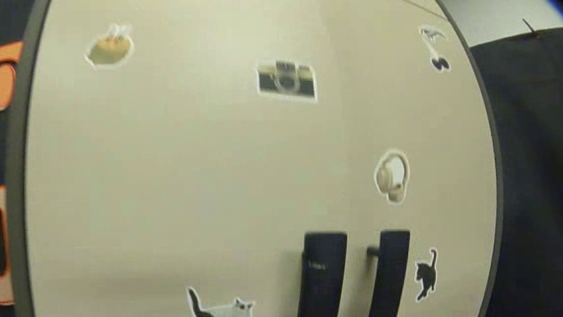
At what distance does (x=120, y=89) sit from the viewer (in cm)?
20.4

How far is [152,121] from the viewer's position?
0.675 feet

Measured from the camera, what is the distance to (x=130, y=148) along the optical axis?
7.72 inches

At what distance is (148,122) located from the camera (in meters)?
0.20
